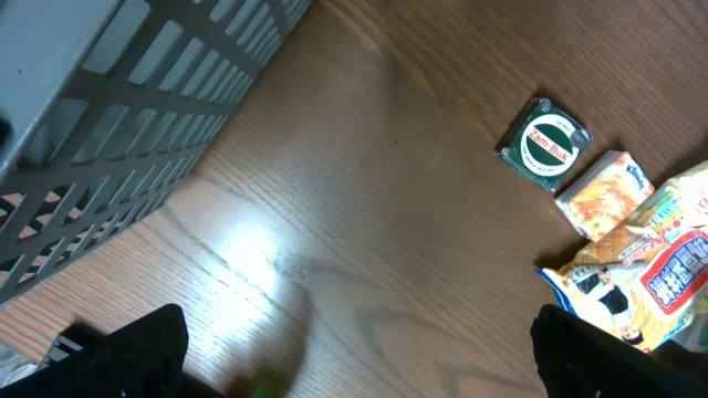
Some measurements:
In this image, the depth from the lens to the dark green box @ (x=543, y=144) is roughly 327 millimetres.
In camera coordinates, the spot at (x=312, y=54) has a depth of 330 millimetres.
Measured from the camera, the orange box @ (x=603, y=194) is 330 millimetres away.
